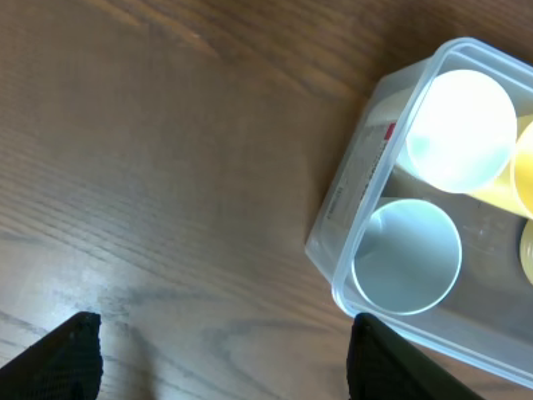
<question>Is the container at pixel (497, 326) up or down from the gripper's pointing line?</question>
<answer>Shift down.</answer>
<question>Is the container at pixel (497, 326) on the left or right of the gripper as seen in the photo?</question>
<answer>Confirmed: right.</answer>
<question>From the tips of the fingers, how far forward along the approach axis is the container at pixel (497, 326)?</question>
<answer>I'd say 22.7cm.</answer>
